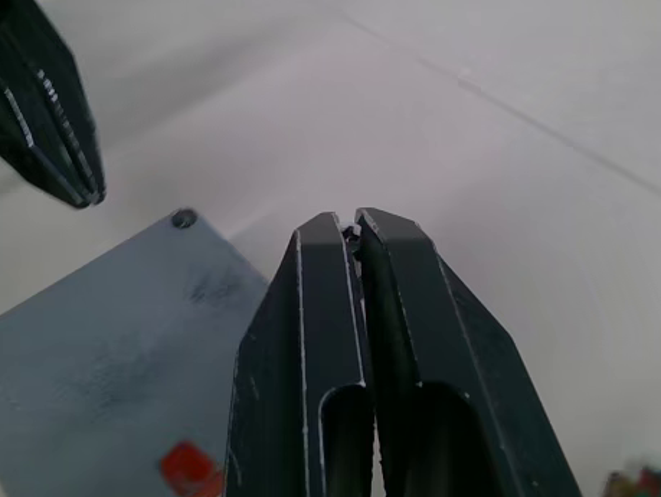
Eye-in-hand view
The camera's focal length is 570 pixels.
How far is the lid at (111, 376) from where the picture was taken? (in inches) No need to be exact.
5 inches.
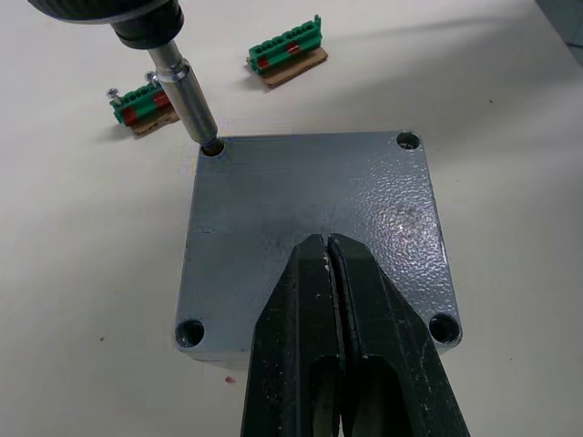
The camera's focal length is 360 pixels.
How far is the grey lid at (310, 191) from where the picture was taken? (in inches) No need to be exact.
4 inches.
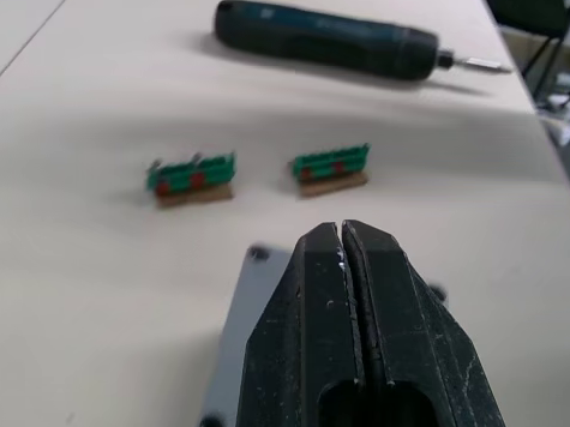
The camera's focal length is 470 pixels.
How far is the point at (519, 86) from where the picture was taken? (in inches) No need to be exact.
15 inches.
